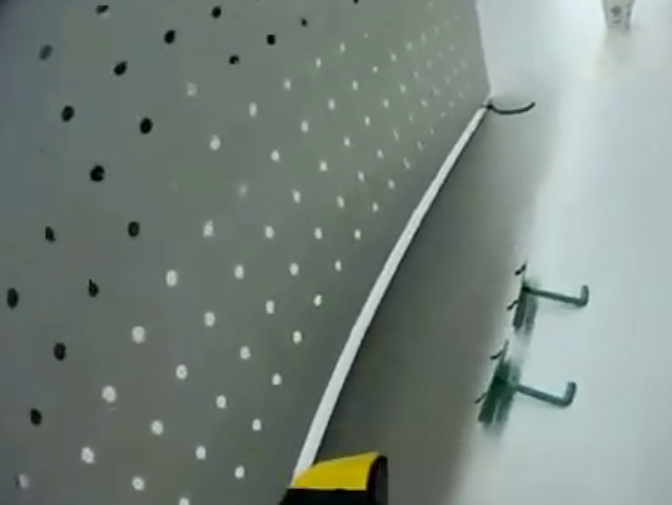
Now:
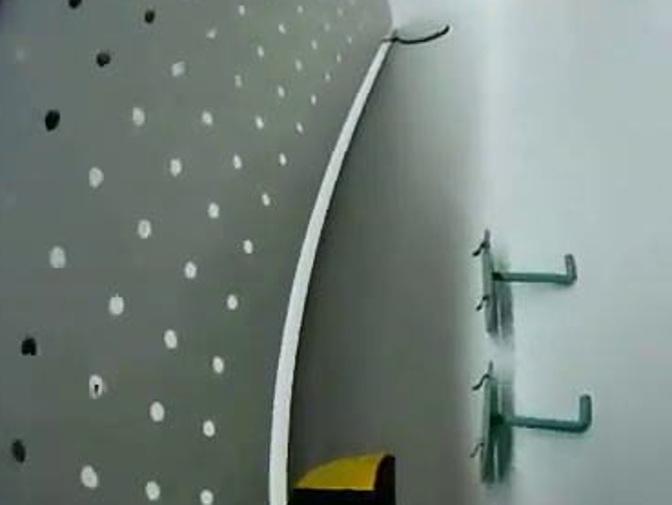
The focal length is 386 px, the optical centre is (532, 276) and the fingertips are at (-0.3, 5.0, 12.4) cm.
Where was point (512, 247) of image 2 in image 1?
[546, 274]
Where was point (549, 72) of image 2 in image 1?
[608, 149]
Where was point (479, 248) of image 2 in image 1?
[520, 269]
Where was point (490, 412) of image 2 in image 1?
[496, 375]
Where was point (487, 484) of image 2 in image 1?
[483, 428]
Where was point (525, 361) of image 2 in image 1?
[534, 355]
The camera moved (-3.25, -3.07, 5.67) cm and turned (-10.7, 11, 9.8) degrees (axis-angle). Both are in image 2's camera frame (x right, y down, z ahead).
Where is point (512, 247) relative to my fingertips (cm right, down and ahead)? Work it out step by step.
In image 1: (546, 274)
Lens distortion: small
With the camera's turn undone = (546, 274) rotated by (10.7, -11, -9.8) degrees = (464, 205)
Disparity in x = 464 - 512 = -48 px
Pixels from centre = 464 - 532 = -68 px
Depth = (focal length * move right - pixels from centre * move ahead) / disparity = (386 * (-3.25) - (-68) * 5.67) / (-48) = (-1254.5 - (-385.56)) / (-48) = -868.94 / (-48) = 18.1 cm
Right of the camera = (x - centre x) * depth / focal length = (512 - 532) * 18.1 / 386 = -0.9 cm
Down from the camera = (y - centre y) * depth / focal length = (247 - 276) * 18.1 / 386 = -1.4 cm
From the fingertips = (right, down, depth) - fingertips = (-0.9, -1.4, 18.1) - (-0.3, 5.0, 12.4) = (-0.6, -6.4, 5.7) cm
Between the fingers? no
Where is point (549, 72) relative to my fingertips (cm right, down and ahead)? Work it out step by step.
In image 1: (608, 149)
Lens distortion: large, but it mostly cancels out here
With the camera's turn undone = (608, 149) rotated by (10.7, -11, -9.8) degrees = (506, 60)
Disparity in x = 506 - 549 = -43 px
Pixels from centre = 506 - 532 = -26 px
Depth = (focal length * move right - pixels from centre * move ahead) / disparity = (386 * (-3.25) - (-26) * 5.67) / (-43) = (-1254.5 - (-147.42)) / (-43) = -1107.08 / (-43) = 25.7 cm
Right of the camera: about 1.2 cm
Down from the camera: about -15.2 cm
From the fingertips = (right, down, depth) - fingertips = (1.2, -15.2, 25.7) - (-0.3, 5.0, 12.4) = (1.5, -20.2, 13.3) cm
Between the fingers? no
